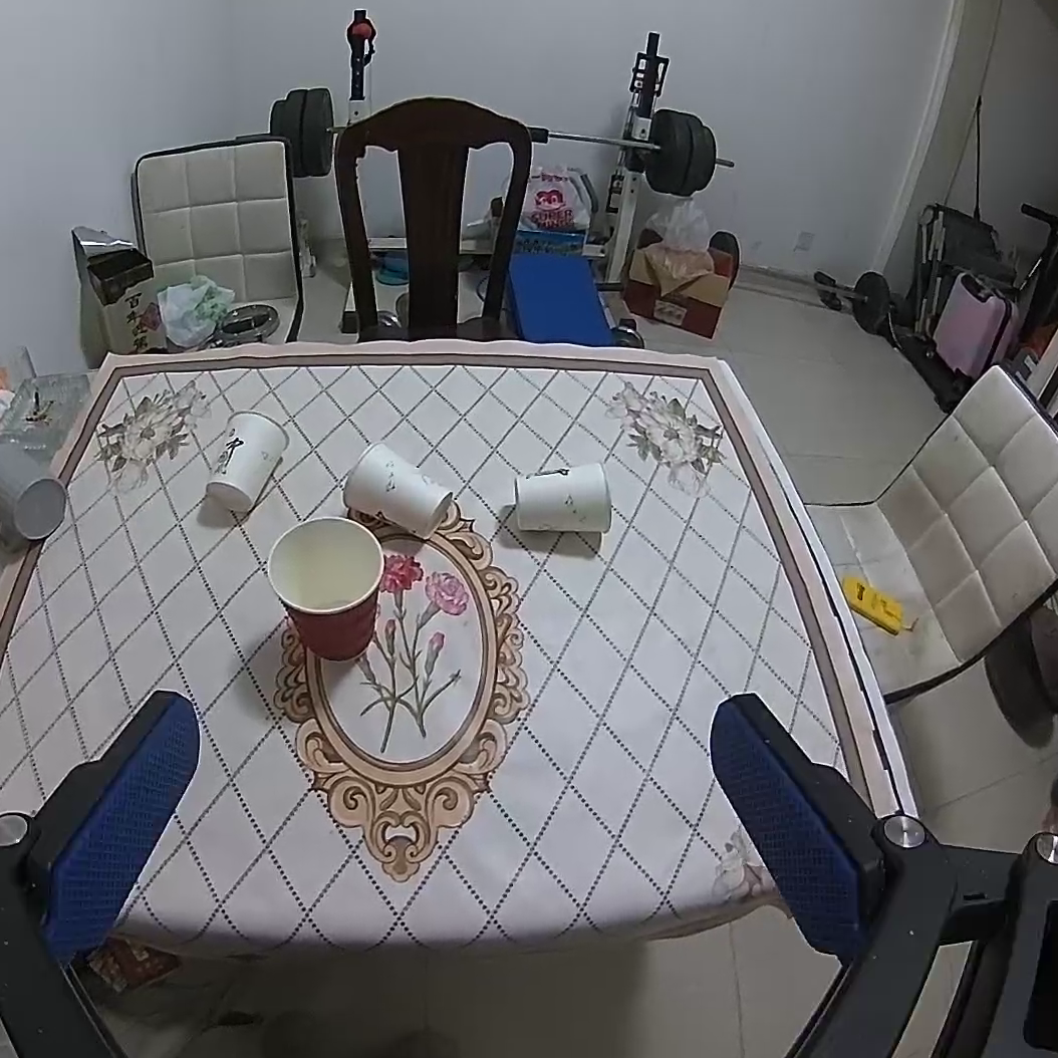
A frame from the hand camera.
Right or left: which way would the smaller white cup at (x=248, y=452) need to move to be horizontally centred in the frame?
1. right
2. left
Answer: 1. right
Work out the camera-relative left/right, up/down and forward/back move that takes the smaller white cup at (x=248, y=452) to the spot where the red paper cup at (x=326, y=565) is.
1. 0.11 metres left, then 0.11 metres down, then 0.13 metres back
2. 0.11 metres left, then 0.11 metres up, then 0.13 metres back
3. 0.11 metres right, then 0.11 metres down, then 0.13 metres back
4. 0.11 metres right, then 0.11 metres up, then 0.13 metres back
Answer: 3. 0.11 metres right, then 0.11 metres down, then 0.13 metres back
